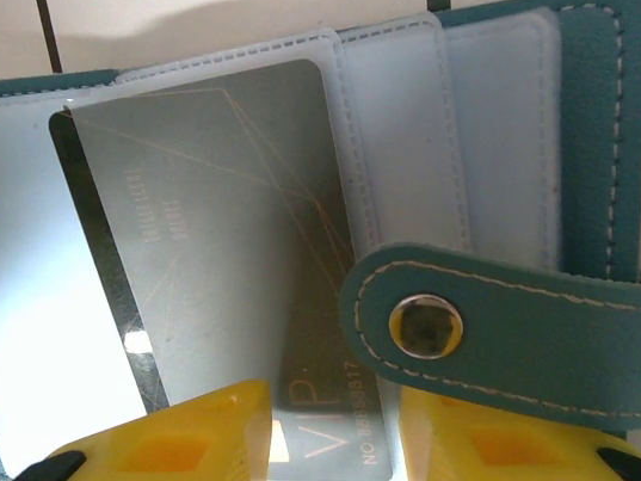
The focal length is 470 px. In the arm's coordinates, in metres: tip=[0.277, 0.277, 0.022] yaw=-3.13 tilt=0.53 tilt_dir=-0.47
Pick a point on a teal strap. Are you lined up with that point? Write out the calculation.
Teal strap: pixel (518, 337)
Where the gripper would land: (337, 402)
Gap right in the image ≈ 0.033 m
Gap up in the image ≈ 0.027 m
Image right, in the arm's axes = (cos(yaw), sin(yaw)) = (cos(-3.13), sin(-3.13)) = (-1.000, -0.012)
Image up, in the arm's axes = (-sin(yaw), cos(yaw)) = (0.012, -1.000)
Move = gap right × image right + gap up × image up = 0.033 × (-1.000, -0.012) + 0.027 × (0.012, -1.000) = (-0.033, -0.027) m
Goal = tip + move = (0.277, 0.277) + (-0.033, -0.027) = (0.244, 0.250) m
Distance to move = √((-0.033)² + (-0.027)²) = 0.043 m
Lined up (within 0.02 m)? 0.043 ≥ 0.02, so no
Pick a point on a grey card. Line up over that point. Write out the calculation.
Grey card: pixel (233, 235)
Where the gripper would land: (337, 402)
Gap right in the image ≈ -0.018 m
Gap up in the image ≈ 0.034 m
Image right, in the arm's axes = (cos(yaw), sin(yaw)) = (cos(-3.13), sin(-3.13)) = (-1.000, -0.012)
Image up, in the arm's axes = (-sin(yaw), cos(yaw)) = (0.012, -1.000)
Move = gap right × image right + gap up × image up = -0.018 × (-1.000, -0.012) + 0.034 × (0.012, -1.000) = (0.018, -0.034) m
Goal = tip + move = (0.277, 0.277) + (0.018, -0.034) = (0.295, 0.243) m
Distance to move = √(0.018² + (-0.034)²) = 0.038 m
Lined up before the move (within 0.02 m)? 0.038 ≥ 0.02, so no
